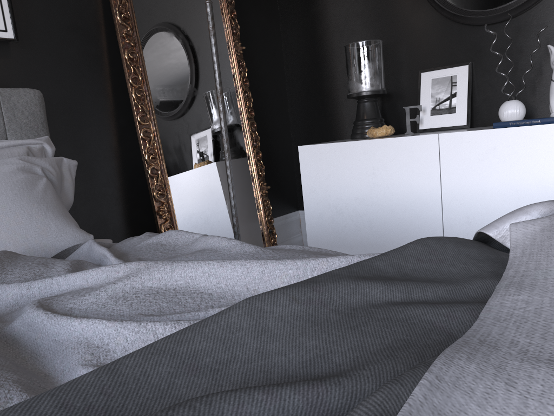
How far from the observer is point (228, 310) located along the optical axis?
640 mm

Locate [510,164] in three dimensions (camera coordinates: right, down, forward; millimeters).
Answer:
(1149, -259, 2361)

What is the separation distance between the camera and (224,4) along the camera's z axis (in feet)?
10.6

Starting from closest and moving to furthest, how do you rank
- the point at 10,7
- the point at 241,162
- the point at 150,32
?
the point at 10,7 → the point at 150,32 → the point at 241,162

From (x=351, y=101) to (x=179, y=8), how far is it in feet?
4.48

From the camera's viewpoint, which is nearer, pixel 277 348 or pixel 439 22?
pixel 277 348

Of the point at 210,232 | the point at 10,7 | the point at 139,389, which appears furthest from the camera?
the point at 210,232

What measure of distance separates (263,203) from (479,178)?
4.85 feet

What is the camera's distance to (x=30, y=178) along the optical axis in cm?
168

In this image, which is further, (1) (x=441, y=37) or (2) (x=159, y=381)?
(1) (x=441, y=37)

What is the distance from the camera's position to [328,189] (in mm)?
3047

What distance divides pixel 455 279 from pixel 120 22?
242cm

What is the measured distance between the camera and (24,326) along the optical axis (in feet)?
2.64

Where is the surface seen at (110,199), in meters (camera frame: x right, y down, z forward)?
(-0.93, -0.10, 2.67)

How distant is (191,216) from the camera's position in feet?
9.54

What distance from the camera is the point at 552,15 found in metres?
2.68

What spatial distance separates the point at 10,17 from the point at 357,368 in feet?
7.82

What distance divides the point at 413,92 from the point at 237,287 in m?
2.71

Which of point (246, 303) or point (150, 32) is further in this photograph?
point (150, 32)

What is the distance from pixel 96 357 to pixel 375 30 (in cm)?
317

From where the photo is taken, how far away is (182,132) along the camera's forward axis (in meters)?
2.90

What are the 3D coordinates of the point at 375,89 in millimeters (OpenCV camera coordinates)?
(649, -840, 3154)
